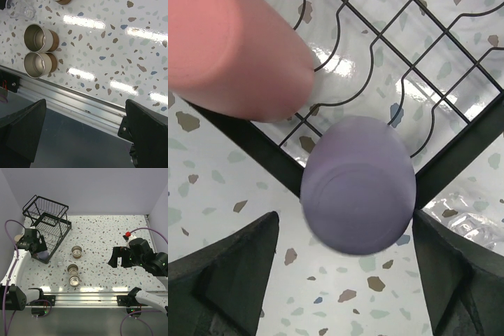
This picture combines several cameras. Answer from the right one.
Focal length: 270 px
> left or right for the red-pink cup near 218,57
left
> Side offset from my fingertips to the lavender cup near 358,183?
right 0.7cm
> The red-pink cup near 218,57 — how far ahead of the fingertips along the approach axis?
2.9cm
